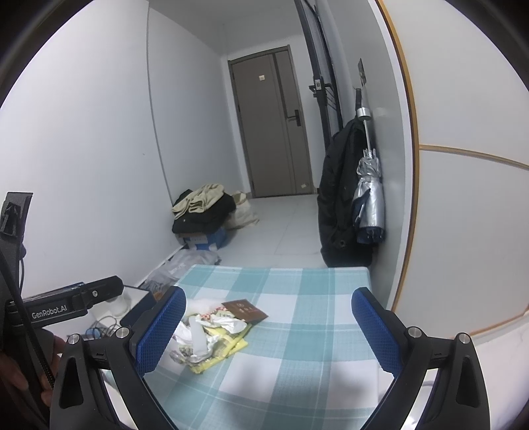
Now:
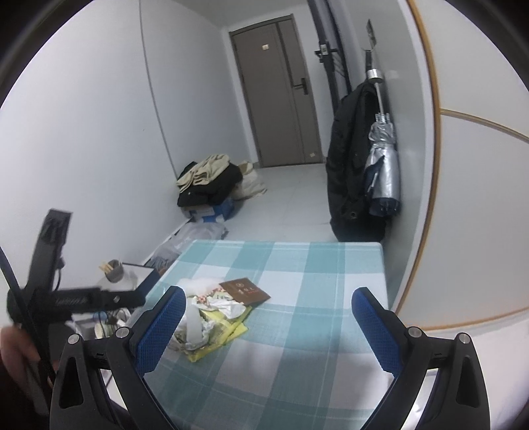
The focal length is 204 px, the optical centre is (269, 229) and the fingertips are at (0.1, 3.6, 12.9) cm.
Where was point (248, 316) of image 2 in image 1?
[248, 332]
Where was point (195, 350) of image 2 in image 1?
[199, 362]
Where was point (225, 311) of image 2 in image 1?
[228, 327]
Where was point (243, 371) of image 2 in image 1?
[245, 380]
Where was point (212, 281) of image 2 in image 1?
[214, 301]
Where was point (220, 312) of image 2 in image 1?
[223, 328]
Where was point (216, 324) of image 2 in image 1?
[219, 339]
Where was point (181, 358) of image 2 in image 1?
[185, 370]
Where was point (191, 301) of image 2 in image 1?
[195, 318]
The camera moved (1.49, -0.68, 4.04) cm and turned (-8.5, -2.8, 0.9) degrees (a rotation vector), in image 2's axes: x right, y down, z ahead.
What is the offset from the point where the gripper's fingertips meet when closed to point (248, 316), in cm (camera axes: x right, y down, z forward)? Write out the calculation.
In image 1: (248, 332)
Lens distortion: too large to triangulate
Depth ≈ 28.6 cm
Right of the camera ≈ -3.1 cm
Down from the camera ≈ 13.0 cm
From the fingertips = (right, down, depth) - fingertips = (-3.1, 13.0, 28.6) - (0.1, 3.6, 12.9) = (-3.2, 9.4, 15.7) cm
Between the fingers? no
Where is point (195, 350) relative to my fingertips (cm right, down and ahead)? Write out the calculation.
In image 1: (199, 362)
Lens distortion: too large to triangulate
Depth ≈ 23.4 cm
Right of the camera ≈ -10.3 cm
Down from the camera ≈ 16.8 cm
From the fingertips = (right, down, depth) - fingertips = (-10.3, 16.8, 23.4) - (0.1, 3.6, 12.9) = (-10.4, 13.2, 10.5) cm
Between the fingers? no
